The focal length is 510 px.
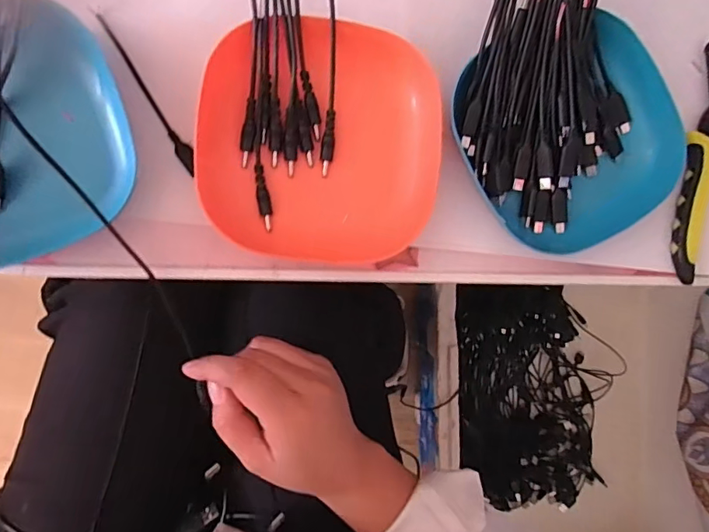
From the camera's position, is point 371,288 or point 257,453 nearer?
point 257,453

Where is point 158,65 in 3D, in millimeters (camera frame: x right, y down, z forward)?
(-124, -127, 334)

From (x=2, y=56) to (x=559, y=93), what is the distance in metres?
0.325

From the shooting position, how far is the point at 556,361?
2.662 feet

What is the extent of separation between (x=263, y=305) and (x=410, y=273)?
0.425m

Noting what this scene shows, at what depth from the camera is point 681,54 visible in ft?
1.172

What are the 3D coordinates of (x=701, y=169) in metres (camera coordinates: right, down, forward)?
(0.239, -0.066, 0.341)

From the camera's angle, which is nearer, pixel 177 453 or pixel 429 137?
pixel 429 137

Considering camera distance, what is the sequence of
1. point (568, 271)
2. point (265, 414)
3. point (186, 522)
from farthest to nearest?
point (186, 522)
point (568, 271)
point (265, 414)

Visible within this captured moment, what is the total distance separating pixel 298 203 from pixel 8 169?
16.7 centimetres

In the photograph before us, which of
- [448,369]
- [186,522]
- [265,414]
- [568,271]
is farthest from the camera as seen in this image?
[448,369]

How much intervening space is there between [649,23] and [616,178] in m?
0.121

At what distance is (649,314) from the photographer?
84.4cm

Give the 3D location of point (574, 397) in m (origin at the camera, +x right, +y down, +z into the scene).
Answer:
(0.376, 0.223, 0.843)

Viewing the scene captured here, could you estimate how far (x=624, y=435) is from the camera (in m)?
0.831

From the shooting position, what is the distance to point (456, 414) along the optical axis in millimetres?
682

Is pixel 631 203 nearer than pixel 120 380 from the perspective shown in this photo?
Yes

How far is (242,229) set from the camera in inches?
12.06

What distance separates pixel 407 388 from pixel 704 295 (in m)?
0.476

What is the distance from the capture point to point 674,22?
0.357 metres

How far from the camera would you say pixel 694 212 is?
342mm

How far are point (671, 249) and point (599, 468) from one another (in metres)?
0.644

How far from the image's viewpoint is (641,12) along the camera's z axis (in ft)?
1.176
